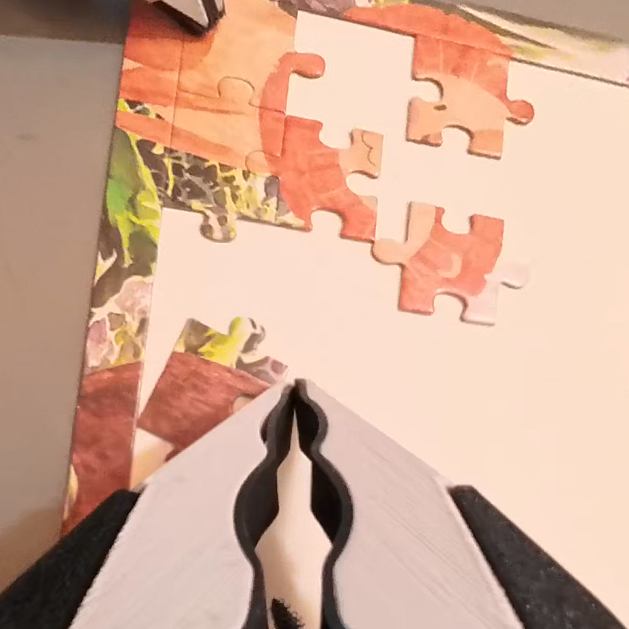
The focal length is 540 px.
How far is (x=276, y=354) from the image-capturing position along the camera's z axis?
15.8 cm

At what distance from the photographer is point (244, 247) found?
0.17 metres

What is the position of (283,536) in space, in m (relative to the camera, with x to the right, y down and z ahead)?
(-0.009, 0.065, 0.142)

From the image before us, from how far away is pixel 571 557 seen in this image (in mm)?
156

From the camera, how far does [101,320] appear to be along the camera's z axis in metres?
0.15

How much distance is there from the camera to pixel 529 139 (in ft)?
0.64

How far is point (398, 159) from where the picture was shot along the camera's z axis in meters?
0.18

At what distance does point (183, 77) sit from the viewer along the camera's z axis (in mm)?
177

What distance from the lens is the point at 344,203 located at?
0.18 meters

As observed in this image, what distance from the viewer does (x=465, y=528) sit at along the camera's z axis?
3.18 inches
